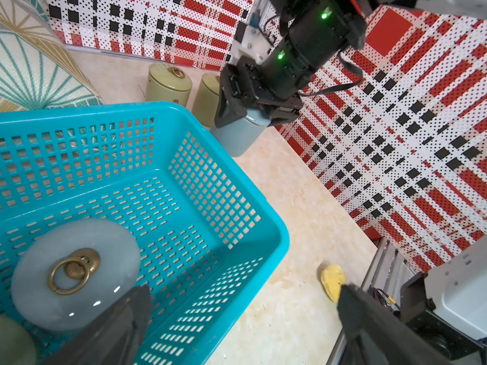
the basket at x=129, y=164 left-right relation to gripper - Left.
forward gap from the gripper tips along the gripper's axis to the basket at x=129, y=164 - 22.2 cm.
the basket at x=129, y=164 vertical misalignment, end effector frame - Down 3.0 cm.
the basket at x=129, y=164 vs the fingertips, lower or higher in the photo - Higher.
